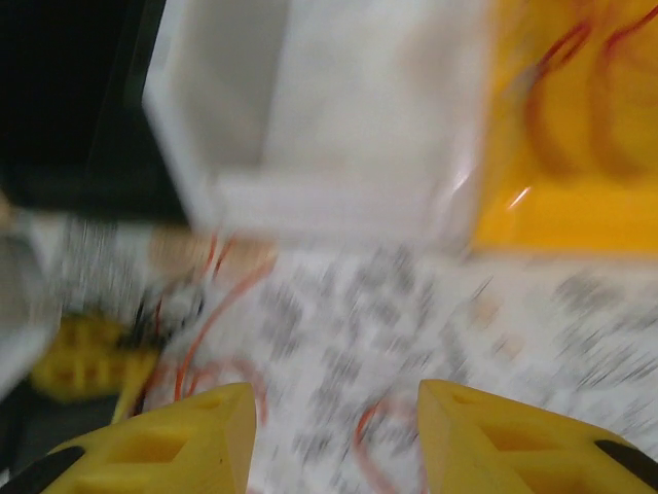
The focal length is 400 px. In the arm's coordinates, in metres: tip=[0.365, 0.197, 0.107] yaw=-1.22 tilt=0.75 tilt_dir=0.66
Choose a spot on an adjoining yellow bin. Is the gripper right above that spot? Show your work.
Adjoining yellow bin: at (572, 151)
Where the gripper would land: (390, 379)
Gap right in the picture ~ 0.085 m
Gap up in the picture ~ 0.093 m
Picture right, in the arm's axes = (cos(yaw), sin(yaw)) = (cos(-1.22), sin(-1.22)) = (0.344, -0.939)
Picture up, in the arm's axes = (-sin(yaw), cos(yaw)) = (0.939, 0.344)
Move = gap right * picture right + gap up * picture up = 0.085 * (0.344, -0.939) + 0.093 * (0.939, 0.344) = (0.117, -0.048) m
Target = tip + move = (0.365, 0.197) + (0.117, -0.048) = (0.482, 0.149) m
Length of the move = sqrt(0.117**2 + (-0.048)**2) = 0.126 m
Lined up (within 0.02 m)? 0.126 >= 0.02, so no
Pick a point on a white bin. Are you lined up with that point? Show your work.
White bin: at (306, 117)
Where the gripper would land: (390, 379)
Gap right in the picture ~ -0.036 m
Gap up in the picture ~ 0.134 m
Picture right, in the arm's axes = (cos(yaw), sin(yaw)) = (cos(-1.22), sin(-1.22)) = (0.344, -0.939)
Picture up, in the arm's axes = (-sin(yaw), cos(yaw)) = (0.939, 0.344)
Move = gap right * picture right + gap up * picture up = -0.036 * (0.344, -0.939) + 0.134 * (0.939, 0.344) = (0.113, 0.080) m
Target = tip + move = (0.365, 0.197) + (0.113, 0.080) = (0.478, 0.277) m
Length of the move = sqrt(0.113**2 + 0.080**2) = 0.138 m
Lined up (within 0.02 m)? 0.138 >= 0.02, so no
